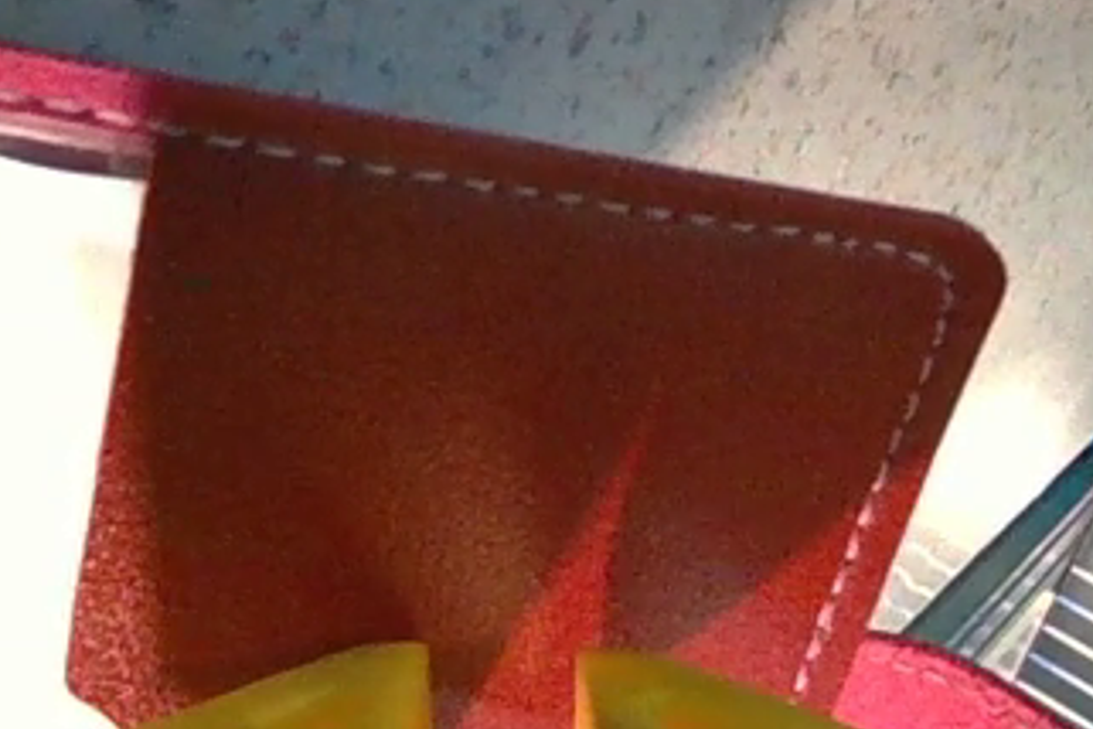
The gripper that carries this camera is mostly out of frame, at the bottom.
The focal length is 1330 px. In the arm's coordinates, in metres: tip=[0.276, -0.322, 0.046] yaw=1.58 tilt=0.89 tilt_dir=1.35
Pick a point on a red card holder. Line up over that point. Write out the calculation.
Red card holder: at (519, 403)
Going straight down, the gripper lands at: (501, 717)
Error right in the image ~ 0.006 m
Error up in the image ~ 0.023 m
Image right, in the arm's axes = (cos(yaw), sin(yaw)) = (cos(1.58), sin(1.58)) = (-0.009, 1.000)
Image up, in the arm's axes = (-sin(yaw), cos(yaw)) = (-1.000, -0.009)
Move = error right * image right + error up * image up = 0.006 * (-0.009, 1.000) + 0.023 * (-1.000, -0.009) = (-0.023, 0.006) m
New position = tip + move = (0.276, -0.322) + (-0.023, 0.006) = (0.253, -0.316) m
Distance to move = sqrt((-0.023)**2 + 0.006**2) = 0.024 m
Lined up before moving (within 0.02 m)? 0.024 >= 0.02, so no
